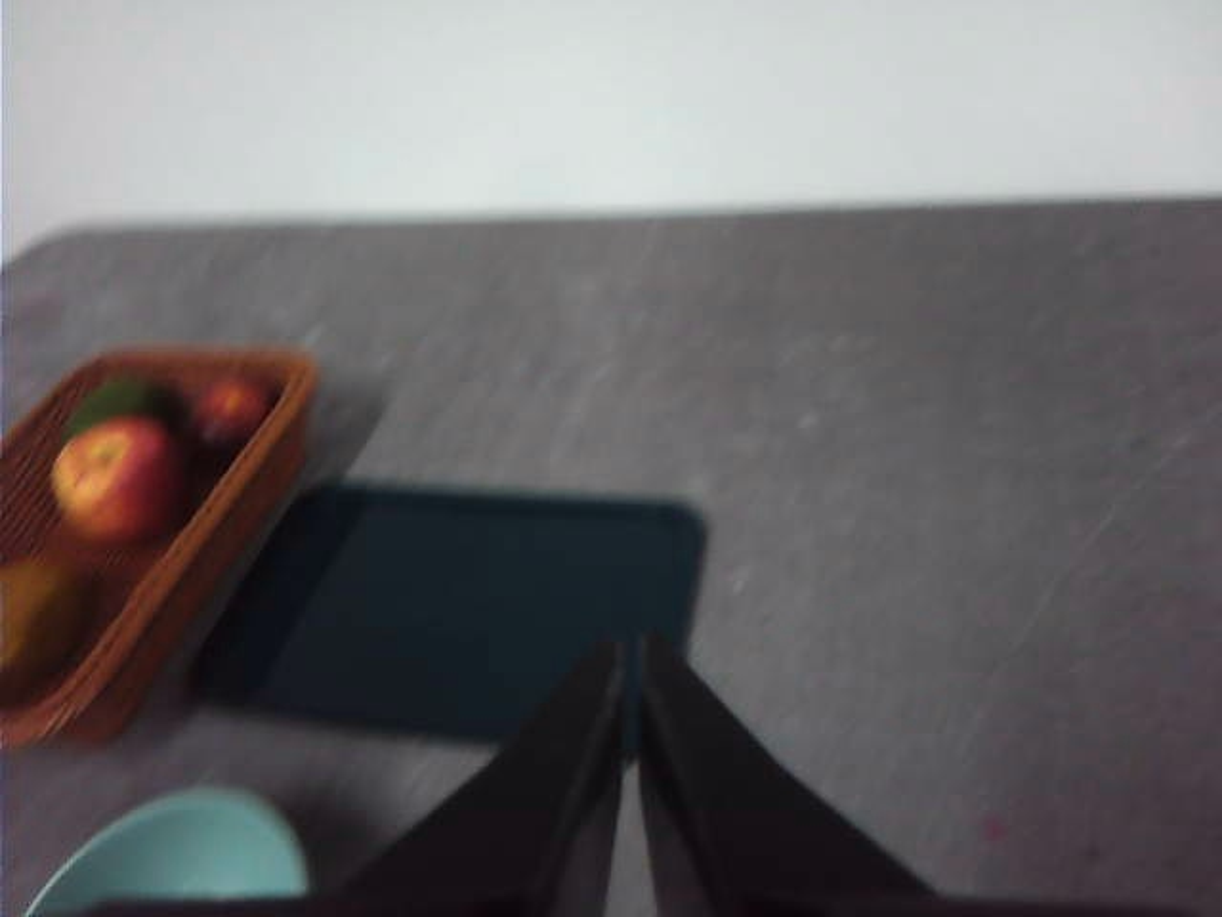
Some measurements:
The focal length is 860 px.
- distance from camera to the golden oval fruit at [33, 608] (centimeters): 46
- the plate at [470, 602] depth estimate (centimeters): 48
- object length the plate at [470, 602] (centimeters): 27
